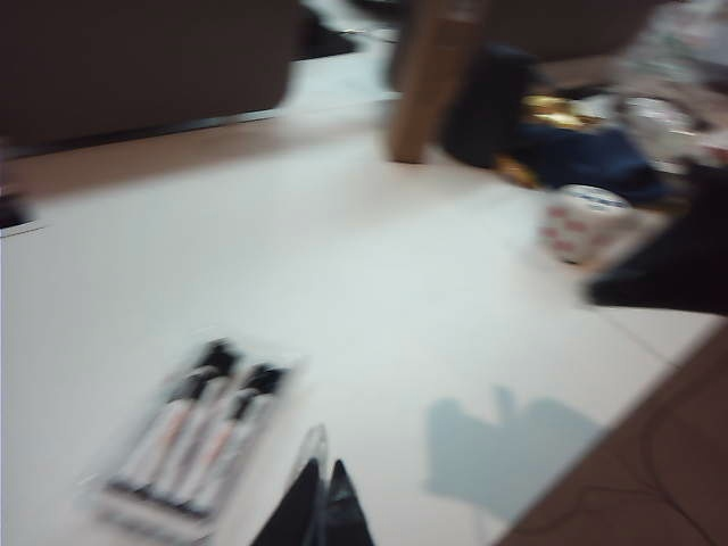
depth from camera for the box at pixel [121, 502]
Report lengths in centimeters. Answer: 37.1 centimetres.
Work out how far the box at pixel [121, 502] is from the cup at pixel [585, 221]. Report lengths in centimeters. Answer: 59.9 centimetres.
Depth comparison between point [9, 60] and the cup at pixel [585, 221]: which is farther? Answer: The cup at pixel [585, 221].
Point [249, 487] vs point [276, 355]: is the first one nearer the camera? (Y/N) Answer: Y.
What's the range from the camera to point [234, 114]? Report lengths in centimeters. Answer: 79.8 centimetres.
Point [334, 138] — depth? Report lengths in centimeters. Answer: 87.7 centimetres.
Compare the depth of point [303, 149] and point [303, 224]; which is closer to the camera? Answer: Point [303, 224].
